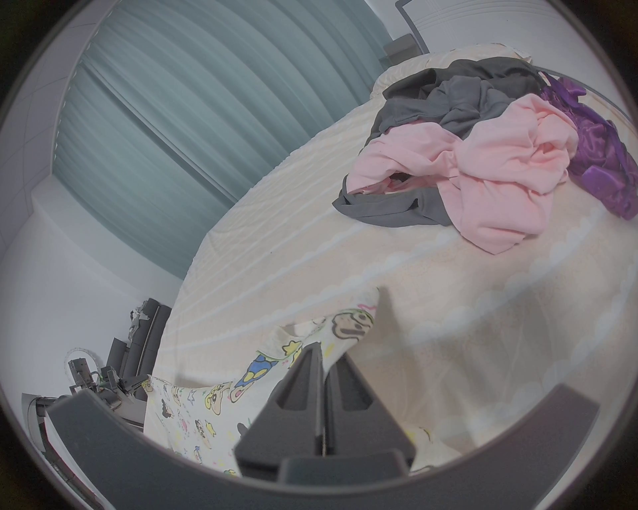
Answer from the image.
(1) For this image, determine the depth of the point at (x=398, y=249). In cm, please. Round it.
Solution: 17
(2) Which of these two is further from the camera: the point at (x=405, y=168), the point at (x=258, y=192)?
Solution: point at (x=258, y=192)
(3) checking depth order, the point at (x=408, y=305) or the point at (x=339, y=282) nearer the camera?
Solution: point at (x=408, y=305)
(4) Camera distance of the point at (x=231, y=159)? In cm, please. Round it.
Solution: 112
